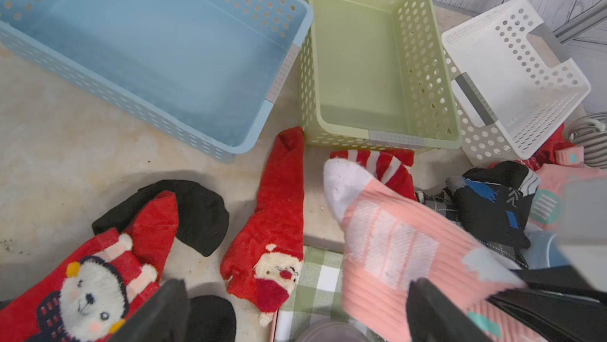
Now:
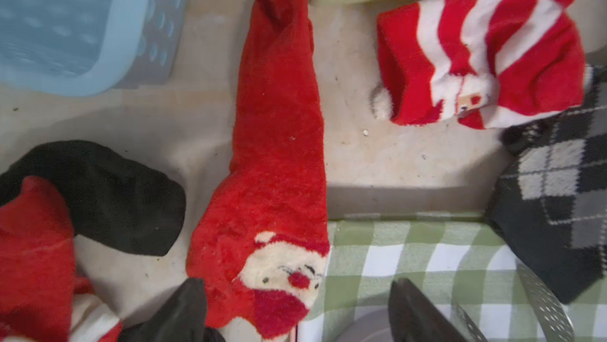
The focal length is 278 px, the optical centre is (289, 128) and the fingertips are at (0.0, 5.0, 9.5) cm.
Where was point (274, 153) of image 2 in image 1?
[279, 206]
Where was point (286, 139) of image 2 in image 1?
[285, 200]
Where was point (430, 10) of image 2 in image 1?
[352, 154]
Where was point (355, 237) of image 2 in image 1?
[315, 259]
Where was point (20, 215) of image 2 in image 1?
[164, 204]
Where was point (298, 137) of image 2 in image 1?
[291, 200]
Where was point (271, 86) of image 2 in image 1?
[281, 174]
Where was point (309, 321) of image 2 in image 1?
[285, 311]
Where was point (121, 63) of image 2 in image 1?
[249, 147]
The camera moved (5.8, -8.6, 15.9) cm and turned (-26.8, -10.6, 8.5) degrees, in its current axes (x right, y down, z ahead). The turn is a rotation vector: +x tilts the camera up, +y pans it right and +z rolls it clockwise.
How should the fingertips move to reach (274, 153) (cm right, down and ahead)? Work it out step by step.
In image 1: (279, 206)
Lens distortion: small, but non-square pixels can throw off triangulation
Estimated depth: about 14.8 cm
Right of the camera = (x - centre x) * depth / focal length = (274 - 289) * 14.8 / 278 = -0.8 cm
Down from the camera = (y - centre y) * depth / focal length = (153 - 128) * 14.8 / 278 = 1.3 cm
From the fingertips = (right, down, depth) - fingertips = (-0.8, 1.3, 14.8) - (0.0, 5.0, 9.5) = (-0.8, -3.7, 5.3) cm
Between the fingers? no
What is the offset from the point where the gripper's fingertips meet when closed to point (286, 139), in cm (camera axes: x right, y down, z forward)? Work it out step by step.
In image 1: (285, 200)
Lens distortion: small, but non-square pixels can throw off triangulation
Estimated depth: about 14.9 cm
Right of the camera = (x - centre x) * depth / focal length = (286 - 289) * 14.9 / 278 = -0.2 cm
Down from the camera = (y - centre y) * depth / focal length = (139 - 128) * 14.9 / 278 = 0.6 cm
From the fingertips = (right, down, depth) - fingertips = (-0.2, 0.6, 14.9) - (0.0, 5.0, 9.5) = (-0.2, -4.4, 5.4) cm
Between the fingers? no
